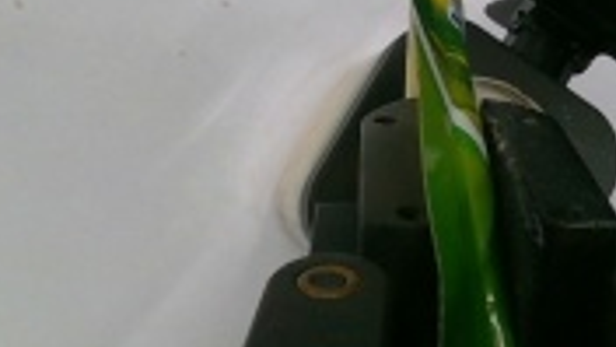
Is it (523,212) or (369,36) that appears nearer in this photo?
(523,212)

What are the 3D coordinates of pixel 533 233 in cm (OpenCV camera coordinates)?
(2.4, 0.6, 7.9)

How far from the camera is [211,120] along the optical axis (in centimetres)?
27.0

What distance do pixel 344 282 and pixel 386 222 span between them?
11 mm

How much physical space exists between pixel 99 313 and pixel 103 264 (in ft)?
0.054

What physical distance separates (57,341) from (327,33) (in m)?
0.140

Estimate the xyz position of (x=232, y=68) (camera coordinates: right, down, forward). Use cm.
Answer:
(-2.6, -3.7, 27.1)

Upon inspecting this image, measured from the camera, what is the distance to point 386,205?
0.090m

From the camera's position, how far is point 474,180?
3.44 inches

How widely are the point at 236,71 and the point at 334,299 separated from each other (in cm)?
20.4

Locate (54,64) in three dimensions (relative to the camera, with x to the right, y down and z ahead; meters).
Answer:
(-0.084, -0.036, 0.262)

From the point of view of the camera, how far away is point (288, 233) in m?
0.274

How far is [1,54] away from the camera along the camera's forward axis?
0.851 feet

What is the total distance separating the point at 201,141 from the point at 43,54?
59mm

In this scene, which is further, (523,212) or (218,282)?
(218,282)

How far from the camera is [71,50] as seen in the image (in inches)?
10.34

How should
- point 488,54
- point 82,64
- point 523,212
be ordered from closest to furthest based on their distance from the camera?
point 523,212 < point 488,54 < point 82,64

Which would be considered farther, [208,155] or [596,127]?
[208,155]

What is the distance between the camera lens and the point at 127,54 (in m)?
0.265

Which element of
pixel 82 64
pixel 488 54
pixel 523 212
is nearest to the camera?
pixel 523 212

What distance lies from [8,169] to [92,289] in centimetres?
4.8

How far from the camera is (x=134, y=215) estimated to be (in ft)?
0.874

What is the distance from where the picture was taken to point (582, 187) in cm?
8.6
